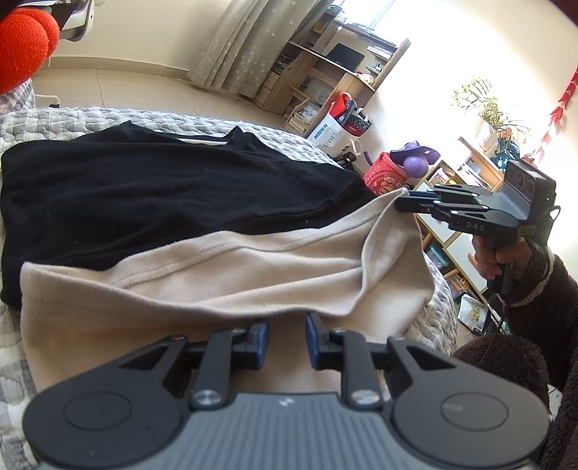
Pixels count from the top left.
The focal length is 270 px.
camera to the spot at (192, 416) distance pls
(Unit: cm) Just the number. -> 5.2
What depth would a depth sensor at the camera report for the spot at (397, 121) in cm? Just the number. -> 173.8
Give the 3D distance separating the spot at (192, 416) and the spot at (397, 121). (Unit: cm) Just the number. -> 216.4
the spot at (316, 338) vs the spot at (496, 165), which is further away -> spot at (496, 165)
